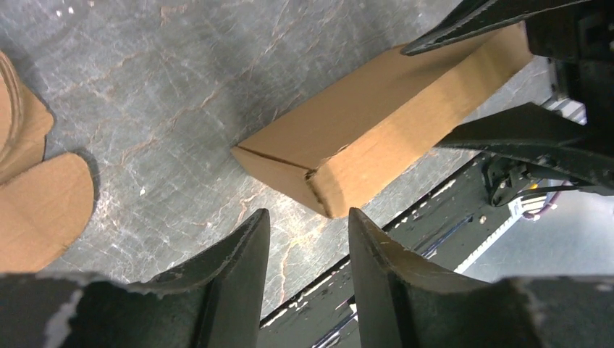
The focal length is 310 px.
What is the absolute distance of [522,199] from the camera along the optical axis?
0.476 m

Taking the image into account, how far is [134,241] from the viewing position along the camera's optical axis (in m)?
0.242

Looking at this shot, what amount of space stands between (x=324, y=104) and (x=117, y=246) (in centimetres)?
19.6

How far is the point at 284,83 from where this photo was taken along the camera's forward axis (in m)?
0.285

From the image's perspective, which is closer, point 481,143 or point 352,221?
point 352,221

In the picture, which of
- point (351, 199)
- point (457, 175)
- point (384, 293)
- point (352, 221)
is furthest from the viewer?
point (457, 175)

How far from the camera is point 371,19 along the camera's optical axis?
0.321 meters

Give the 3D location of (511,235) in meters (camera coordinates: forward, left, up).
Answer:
(0.474, -0.305, -0.093)

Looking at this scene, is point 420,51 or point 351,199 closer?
point 351,199

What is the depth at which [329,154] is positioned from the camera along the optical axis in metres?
0.165

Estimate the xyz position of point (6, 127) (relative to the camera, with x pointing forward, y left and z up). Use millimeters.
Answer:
(179, 176, 27)

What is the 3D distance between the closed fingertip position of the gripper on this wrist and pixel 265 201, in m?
0.145

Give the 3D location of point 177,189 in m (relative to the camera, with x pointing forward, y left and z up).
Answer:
(0.253, 0.109, -0.012)

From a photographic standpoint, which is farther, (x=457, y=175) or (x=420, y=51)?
(x=457, y=175)

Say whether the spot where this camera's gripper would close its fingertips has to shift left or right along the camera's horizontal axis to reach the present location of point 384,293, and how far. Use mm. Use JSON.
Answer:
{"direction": "right", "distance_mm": 19}

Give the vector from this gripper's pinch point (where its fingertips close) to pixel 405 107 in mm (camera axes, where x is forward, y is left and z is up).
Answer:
(30, -55, 57)

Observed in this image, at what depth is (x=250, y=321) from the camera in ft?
0.327

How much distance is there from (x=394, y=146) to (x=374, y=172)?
0.064ft

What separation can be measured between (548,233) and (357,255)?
0.560 meters

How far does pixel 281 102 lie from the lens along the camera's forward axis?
28.6 cm

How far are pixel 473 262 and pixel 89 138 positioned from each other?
469mm

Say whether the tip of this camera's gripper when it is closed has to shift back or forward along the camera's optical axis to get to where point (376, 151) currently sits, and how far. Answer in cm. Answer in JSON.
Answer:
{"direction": "forward", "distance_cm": 2.1}

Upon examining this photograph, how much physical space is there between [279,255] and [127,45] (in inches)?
8.41

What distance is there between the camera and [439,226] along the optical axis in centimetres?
39.9

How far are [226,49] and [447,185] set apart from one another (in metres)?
0.306

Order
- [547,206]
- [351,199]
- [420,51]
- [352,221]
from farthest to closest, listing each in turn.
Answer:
[547,206] → [420,51] → [351,199] → [352,221]

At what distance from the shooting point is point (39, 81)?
0.207 meters
